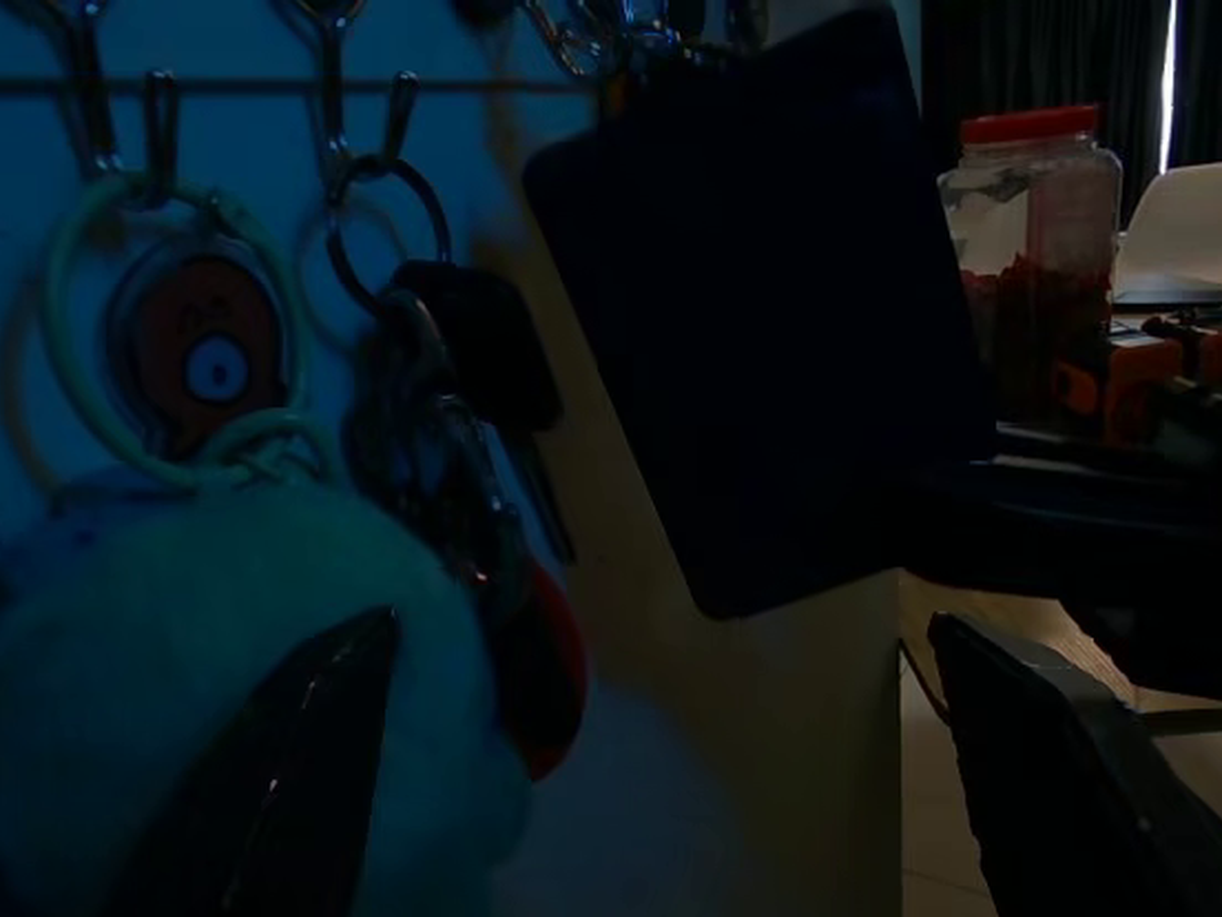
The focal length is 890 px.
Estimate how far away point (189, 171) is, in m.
0.11
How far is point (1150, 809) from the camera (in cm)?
7.0
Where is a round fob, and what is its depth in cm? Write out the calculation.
Position in the image: (200, 355)
Edges: (148, 255), (234, 418)
Size in the image = √((234 - 148)² + (418 - 255)²) = 184 px
Real size ≈ 2.3 cm
Depth = focal length · real size / size in the image = 890 · 2.3 / 184 = 11.1 cm
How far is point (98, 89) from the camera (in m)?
0.10
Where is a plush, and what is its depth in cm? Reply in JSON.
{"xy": [153, 707], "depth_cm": 9.0}
